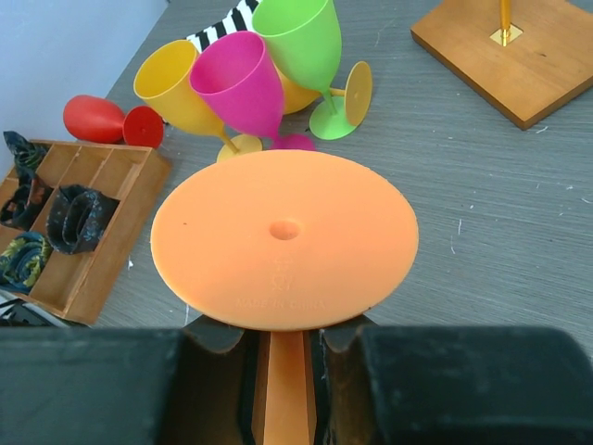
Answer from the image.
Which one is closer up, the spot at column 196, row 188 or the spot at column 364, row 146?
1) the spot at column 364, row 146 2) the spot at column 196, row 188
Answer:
2
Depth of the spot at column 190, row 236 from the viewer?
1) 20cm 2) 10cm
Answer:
2
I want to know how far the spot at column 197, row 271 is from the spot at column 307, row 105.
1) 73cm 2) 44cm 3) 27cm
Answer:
2
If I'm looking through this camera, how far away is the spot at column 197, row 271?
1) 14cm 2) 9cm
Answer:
2
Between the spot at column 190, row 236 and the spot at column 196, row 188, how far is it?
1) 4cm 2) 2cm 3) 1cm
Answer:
2
